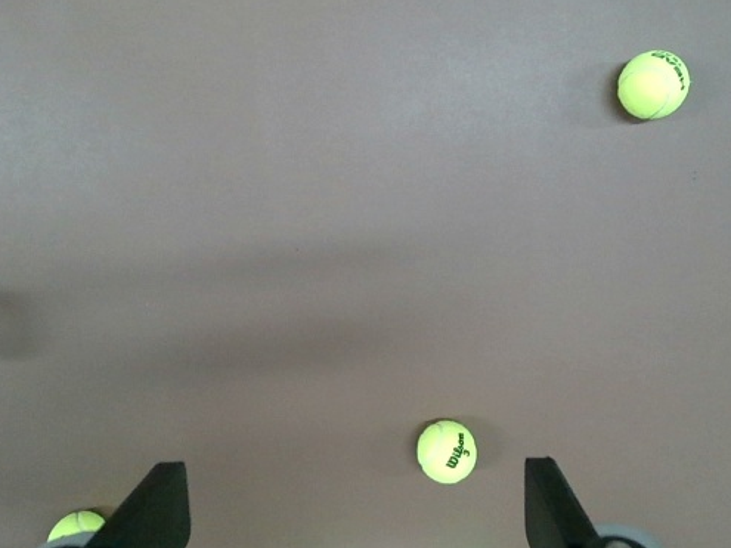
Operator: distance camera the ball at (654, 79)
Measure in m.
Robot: 0.557 meters
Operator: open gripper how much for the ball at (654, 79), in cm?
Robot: 6.6 centimeters
